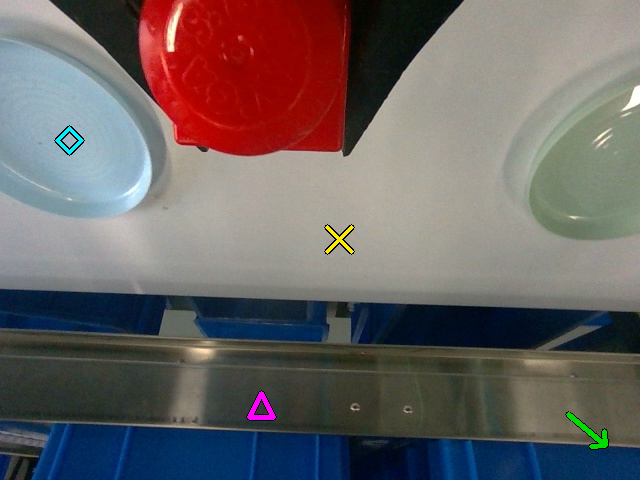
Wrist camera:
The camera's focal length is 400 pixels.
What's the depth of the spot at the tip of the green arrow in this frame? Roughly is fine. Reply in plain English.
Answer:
Measured from the camera, the spot at the tip of the green arrow is 15 inches away.
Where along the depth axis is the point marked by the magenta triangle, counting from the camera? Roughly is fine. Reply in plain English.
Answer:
Measured from the camera, the point marked by the magenta triangle is 16 inches away.
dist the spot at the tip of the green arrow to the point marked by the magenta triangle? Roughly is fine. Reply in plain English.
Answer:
The spot at the tip of the green arrow and the point marked by the magenta triangle sit about 13 inches from each other.
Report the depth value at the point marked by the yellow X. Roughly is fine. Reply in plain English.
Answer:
The estimated depth of the point marked by the yellow X from the camera is 18 inches.
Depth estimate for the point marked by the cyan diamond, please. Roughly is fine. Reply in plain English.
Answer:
Measured from the camera, the point marked by the cyan diamond is 14 inches away.
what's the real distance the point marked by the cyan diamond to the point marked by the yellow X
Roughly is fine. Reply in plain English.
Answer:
The distance of the point marked by the cyan diamond from the point marked by the yellow X is about 11 inches.
